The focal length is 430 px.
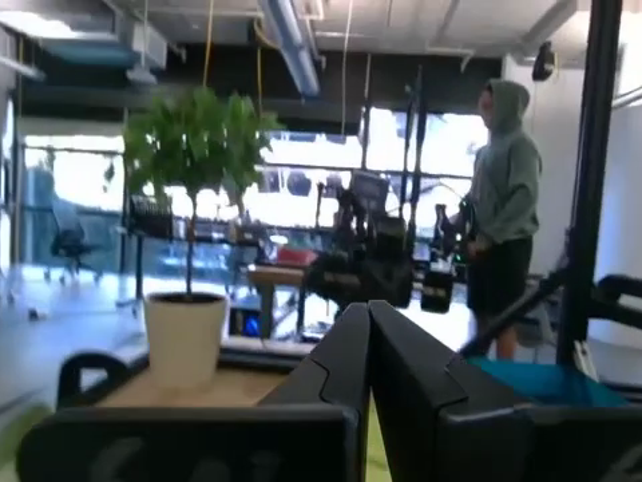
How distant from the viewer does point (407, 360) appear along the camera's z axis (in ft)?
0.24

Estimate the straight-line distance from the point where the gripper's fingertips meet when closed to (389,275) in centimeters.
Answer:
49.6

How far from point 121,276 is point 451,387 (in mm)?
5331

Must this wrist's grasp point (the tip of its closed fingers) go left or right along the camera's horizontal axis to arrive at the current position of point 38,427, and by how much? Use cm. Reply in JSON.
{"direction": "left", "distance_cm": 3.5}

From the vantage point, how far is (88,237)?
4877 mm

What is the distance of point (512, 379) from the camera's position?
730 millimetres

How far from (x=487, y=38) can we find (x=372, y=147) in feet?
5.13

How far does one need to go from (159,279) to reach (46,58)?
9.175 ft

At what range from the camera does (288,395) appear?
0.201ft

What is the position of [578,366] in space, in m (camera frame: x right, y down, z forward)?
(0.415, 0.202, 0.687)

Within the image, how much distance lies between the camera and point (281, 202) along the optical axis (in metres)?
4.67

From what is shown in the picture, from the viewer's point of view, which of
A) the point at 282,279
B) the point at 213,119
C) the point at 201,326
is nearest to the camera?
the point at 213,119

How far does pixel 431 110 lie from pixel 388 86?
0.55 metres

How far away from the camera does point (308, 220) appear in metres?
4.64

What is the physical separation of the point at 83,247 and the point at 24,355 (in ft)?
6.92

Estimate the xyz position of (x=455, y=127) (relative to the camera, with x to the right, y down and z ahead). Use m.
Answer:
(1.451, -1.219, 4.669)

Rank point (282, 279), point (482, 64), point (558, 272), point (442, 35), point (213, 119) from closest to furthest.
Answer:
point (213, 119), point (558, 272), point (282, 279), point (442, 35), point (482, 64)

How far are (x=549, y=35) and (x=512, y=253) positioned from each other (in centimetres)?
293.0

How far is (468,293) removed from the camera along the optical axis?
2283mm

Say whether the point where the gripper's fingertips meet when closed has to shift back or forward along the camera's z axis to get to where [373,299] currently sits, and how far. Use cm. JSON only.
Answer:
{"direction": "forward", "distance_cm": 47.3}

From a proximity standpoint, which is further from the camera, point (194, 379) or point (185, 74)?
point (185, 74)

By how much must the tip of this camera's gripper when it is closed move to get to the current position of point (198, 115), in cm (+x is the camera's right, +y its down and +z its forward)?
(-17.4, -18.7, 47.0)

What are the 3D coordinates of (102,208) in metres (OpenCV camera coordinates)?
(-2.462, -0.367, 4.882)

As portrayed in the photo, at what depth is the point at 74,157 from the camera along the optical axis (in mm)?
4870

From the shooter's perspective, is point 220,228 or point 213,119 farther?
point 220,228

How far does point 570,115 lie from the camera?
4.02m

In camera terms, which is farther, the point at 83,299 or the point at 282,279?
the point at 83,299
